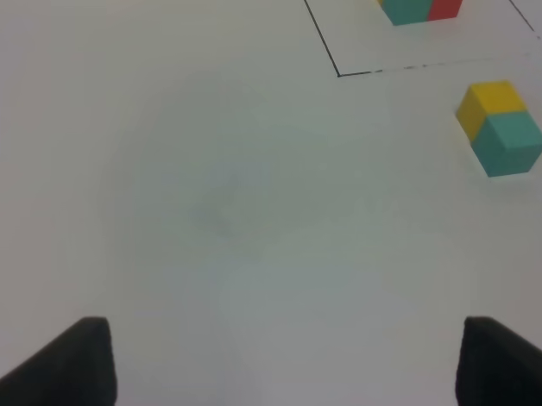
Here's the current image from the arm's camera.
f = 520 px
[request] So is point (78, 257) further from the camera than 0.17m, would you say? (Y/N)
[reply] Y
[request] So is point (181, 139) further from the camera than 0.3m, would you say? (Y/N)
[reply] Y
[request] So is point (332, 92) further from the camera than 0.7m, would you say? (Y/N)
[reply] N
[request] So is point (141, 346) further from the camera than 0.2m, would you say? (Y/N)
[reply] Y
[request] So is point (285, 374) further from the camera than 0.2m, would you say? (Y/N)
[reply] Y
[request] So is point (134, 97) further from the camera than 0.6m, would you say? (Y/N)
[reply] N
